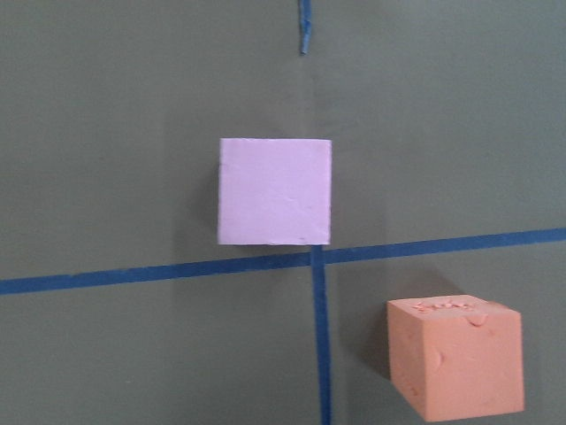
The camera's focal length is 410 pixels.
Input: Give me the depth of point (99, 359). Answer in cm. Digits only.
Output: 27.5
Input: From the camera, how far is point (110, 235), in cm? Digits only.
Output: 27.6
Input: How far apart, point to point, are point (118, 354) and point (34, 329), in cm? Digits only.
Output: 5.7
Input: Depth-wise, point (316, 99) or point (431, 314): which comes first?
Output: point (431, 314)
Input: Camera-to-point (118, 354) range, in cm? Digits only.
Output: 27.6
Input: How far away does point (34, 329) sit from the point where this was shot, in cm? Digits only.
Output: 27.1
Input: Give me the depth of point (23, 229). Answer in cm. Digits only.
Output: 27.0
